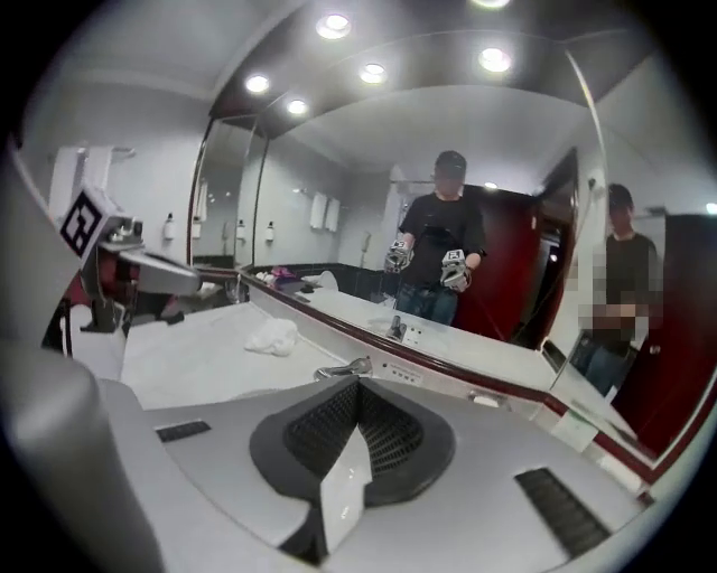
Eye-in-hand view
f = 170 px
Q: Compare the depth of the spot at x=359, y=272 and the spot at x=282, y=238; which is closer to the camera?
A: spot at x=282, y=238
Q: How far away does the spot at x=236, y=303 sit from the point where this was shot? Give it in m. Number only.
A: 0.77
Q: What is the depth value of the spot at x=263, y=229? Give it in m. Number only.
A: 1.26
